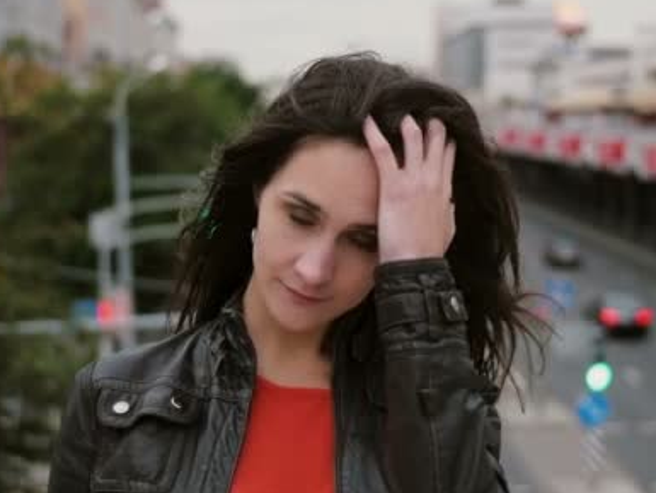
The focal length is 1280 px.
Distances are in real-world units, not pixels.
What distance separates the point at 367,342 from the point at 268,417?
26 centimetres

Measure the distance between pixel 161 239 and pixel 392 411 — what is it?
4658 cm

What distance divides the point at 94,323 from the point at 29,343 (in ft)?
19.9

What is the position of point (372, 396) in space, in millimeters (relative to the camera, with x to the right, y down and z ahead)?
(88, 298, 2541)

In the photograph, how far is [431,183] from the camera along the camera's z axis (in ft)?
8.17

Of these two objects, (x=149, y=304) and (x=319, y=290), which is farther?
(x=149, y=304)

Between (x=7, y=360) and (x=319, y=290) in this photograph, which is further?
(x=7, y=360)

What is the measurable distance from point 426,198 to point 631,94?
55.2 meters

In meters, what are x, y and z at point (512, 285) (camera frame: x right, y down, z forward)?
(0.43, 0.09, 2.97)

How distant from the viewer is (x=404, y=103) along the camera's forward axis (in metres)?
2.54

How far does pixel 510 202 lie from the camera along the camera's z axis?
2.81 m

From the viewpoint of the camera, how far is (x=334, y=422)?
99.4 inches

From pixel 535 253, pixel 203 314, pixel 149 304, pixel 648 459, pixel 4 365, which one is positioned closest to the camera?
pixel 203 314

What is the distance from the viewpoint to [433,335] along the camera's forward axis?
238cm

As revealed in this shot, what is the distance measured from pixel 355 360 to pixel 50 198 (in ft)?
158

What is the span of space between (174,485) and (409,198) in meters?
0.70

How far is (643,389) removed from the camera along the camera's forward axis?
95.5 feet

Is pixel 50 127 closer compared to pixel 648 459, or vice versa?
pixel 648 459

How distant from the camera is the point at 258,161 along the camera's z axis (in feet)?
8.84

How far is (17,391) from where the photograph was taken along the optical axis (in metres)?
16.3

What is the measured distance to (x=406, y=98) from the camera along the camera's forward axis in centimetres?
254

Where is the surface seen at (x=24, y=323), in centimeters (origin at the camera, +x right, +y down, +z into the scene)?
(-426, 108, 1798)

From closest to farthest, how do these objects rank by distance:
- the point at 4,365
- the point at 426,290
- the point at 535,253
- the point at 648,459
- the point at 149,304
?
the point at 426,290 < the point at 4,365 < the point at 648,459 < the point at 149,304 < the point at 535,253
